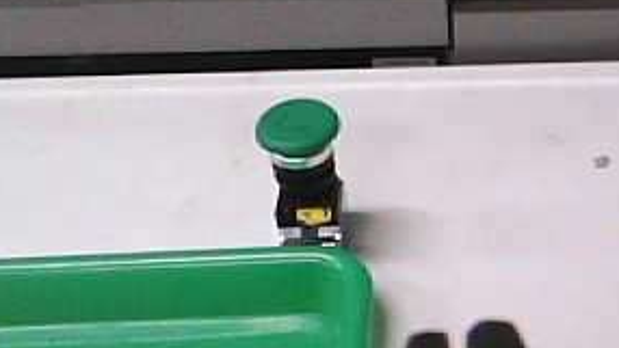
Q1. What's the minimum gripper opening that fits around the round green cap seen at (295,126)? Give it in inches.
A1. I'd put it at 1.4 in.

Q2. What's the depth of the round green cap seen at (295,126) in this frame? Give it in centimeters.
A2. Approximately 47.8 cm.

